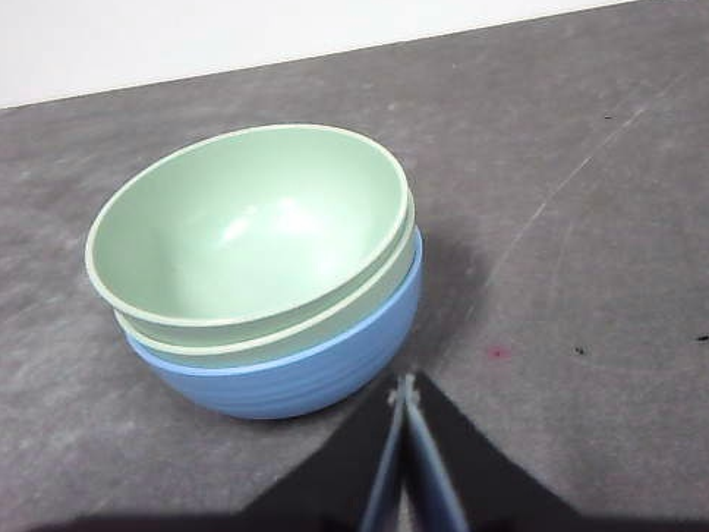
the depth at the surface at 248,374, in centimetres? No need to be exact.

about 25 centimetres

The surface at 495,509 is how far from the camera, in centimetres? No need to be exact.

about 8 centimetres

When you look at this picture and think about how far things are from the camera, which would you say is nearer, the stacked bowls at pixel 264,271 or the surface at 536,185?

the stacked bowls at pixel 264,271

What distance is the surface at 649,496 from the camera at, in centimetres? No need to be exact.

about 23 centimetres

